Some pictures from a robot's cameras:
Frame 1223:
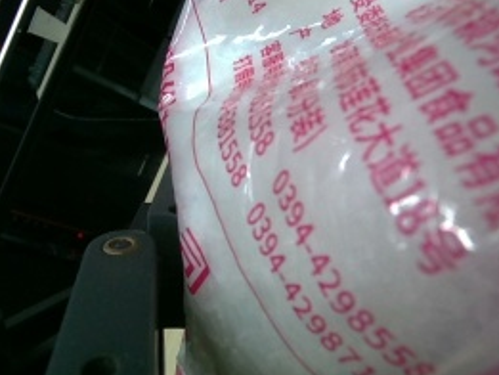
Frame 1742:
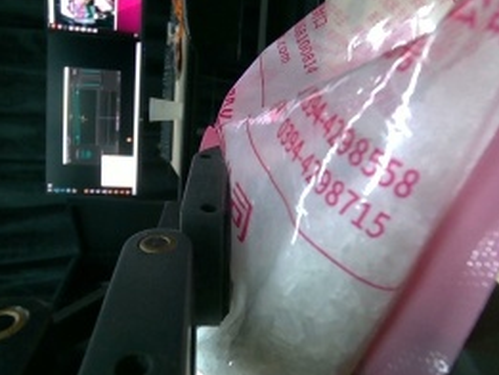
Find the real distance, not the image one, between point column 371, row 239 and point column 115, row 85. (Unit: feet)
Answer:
Approximately 5.7 ft
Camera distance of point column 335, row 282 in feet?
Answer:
Approximately 0.2 ft
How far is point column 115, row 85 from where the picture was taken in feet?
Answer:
Approximately 5.4 ft
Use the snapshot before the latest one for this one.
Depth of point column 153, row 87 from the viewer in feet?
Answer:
Approximately 5.4 ft
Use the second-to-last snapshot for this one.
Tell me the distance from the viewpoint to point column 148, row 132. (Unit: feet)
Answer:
Approximately 6.4 ft
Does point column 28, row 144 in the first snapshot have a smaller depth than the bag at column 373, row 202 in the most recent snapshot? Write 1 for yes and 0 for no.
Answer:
0
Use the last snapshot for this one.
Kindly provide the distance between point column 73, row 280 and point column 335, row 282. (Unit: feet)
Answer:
Approximately 6.1 ft
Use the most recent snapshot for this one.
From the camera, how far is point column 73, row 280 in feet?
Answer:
Approximately 5.7 ft
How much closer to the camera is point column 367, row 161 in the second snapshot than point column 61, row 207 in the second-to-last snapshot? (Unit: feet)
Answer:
5.6 ft
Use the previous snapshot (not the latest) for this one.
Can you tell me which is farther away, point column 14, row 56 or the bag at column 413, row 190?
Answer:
Point column 14, row 56
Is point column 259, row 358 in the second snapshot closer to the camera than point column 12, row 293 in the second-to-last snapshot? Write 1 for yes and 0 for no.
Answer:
1
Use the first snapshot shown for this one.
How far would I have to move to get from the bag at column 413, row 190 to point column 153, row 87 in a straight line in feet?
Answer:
Approximately 5.5 ft
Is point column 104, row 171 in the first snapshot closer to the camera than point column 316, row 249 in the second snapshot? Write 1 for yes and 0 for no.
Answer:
0
